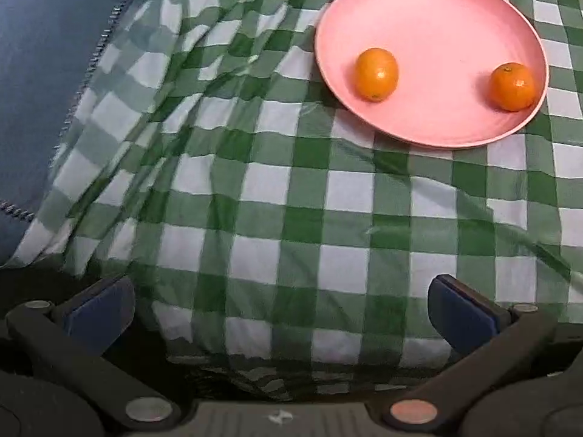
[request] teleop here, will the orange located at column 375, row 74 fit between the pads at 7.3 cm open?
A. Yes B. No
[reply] A.
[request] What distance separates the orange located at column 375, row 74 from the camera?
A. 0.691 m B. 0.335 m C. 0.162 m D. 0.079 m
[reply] B.
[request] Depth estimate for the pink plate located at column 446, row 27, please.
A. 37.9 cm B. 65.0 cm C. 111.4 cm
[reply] A.
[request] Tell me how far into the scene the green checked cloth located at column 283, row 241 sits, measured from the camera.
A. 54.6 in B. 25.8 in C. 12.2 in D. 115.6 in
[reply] C.
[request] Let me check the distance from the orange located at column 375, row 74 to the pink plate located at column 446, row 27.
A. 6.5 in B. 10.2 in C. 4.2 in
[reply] C.
